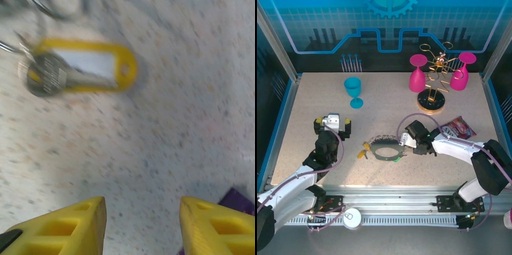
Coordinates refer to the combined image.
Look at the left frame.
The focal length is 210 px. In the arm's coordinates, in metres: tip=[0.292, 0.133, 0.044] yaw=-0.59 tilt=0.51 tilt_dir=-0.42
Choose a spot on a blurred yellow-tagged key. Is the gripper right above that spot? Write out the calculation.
Blurred yellow-tagged key: pixel (78, 66)
Spot straight below the gripper: (115, 171)
Error right in the image ≈ -0.014 m
Error up in the image ≈ 0.058 m
Image right, in the arm's axes = (cos(yaw), sin(yaw)) = (cos(-0.59), sin(-0.59)) = (0.831, -0.556)
Image up, in the arm's axes = (-sin(yaw), cos(yaw)) = (0.556, 0.831)
Move = error right × image right + error up × image up = -0.014 × (0.831, -0.556) + 0.058 × (0.556, 0.831) = (0.021, 0.056) m
Goal = tip + move = (0.292, 0.133) + (0.021, 0.056) = (0.313, 0.189) m
Length of the move = √(0.021² + 0.056²) = 0.060 m
Lined up (within 0.02 m)? 0.060 ≥ 0.02, so no
